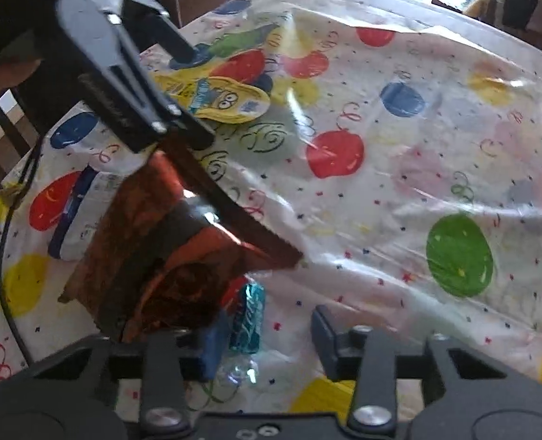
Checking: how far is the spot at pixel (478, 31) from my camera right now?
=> 359 millimeters
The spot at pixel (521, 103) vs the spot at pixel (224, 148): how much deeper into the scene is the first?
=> 37 millimeters
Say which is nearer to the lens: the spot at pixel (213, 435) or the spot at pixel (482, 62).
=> the spot at pixel (213, 435)
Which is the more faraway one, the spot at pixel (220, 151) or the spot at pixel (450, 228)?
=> the spot at pixel (220, 151)
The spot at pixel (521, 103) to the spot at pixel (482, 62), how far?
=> 65 millimeters
